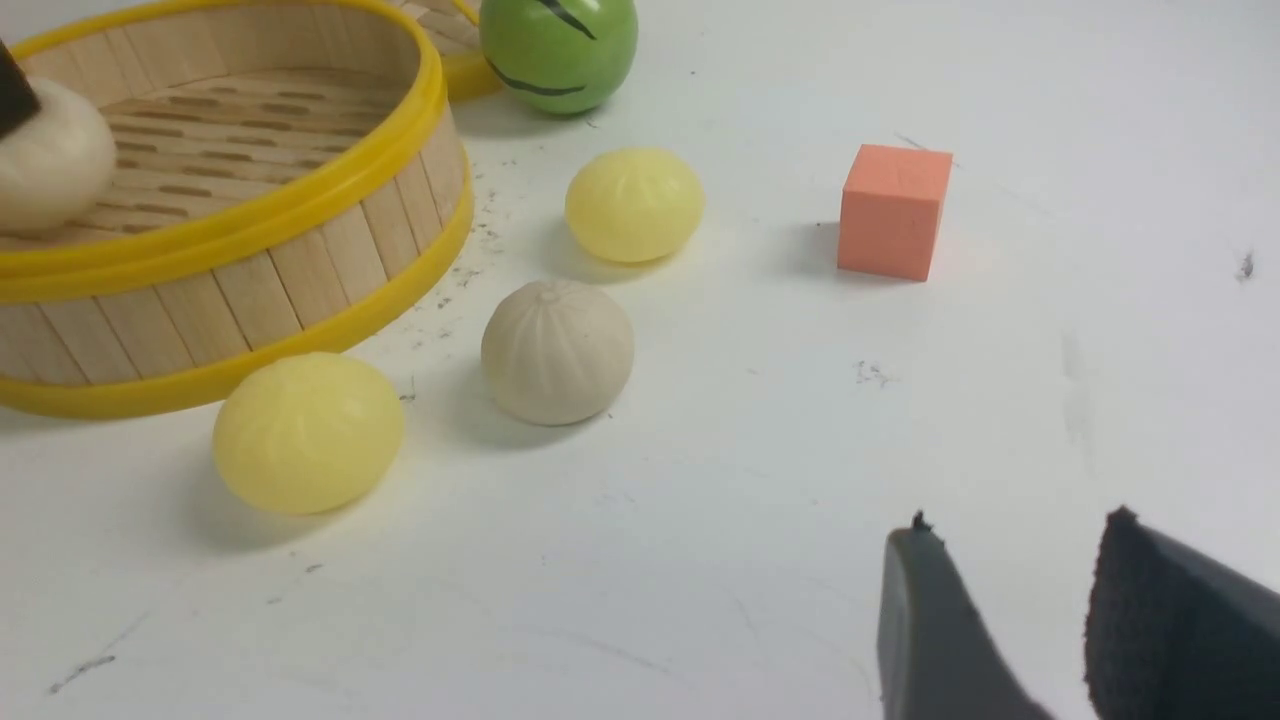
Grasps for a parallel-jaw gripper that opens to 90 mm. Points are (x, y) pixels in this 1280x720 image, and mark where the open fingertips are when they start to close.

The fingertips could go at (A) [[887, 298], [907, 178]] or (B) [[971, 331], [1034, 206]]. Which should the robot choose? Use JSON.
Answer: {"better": "A", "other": "misses"}

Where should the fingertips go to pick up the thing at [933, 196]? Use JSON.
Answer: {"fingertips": [[818, 223], [967, 243]]}

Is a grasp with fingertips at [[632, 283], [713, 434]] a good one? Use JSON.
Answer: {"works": false, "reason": "slips"}

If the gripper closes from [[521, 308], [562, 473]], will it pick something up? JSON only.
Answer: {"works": true}

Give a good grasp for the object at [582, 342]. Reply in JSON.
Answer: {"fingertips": [[461, 393], [664, 362]]}

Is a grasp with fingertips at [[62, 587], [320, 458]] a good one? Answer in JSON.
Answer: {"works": false, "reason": "finger_hits_object"}

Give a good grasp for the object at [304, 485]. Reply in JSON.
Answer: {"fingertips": [[200, 515], [436, 402]]}

